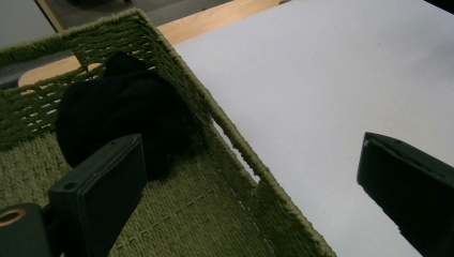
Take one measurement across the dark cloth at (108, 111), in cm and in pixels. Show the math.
Physical size ~ 12.4 cm
Opposite edges: (60, 103), (184, 124)
Size in the image = sqrt((184 - 60)**2 + (124 - 103)**2) = 126 px
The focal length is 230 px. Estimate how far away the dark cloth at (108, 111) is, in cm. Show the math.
Depth = focal length * physical size / size in the image = 230 * 12.4 / 126 = 22.6 cm
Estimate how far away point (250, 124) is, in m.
0.325
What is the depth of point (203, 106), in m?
0.210
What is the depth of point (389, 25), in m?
0.472
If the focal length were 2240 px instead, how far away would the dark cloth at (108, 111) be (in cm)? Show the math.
Depth = focal length * physical size / size in the image = 2240 * 12.4 / 126 = 220.4 cm
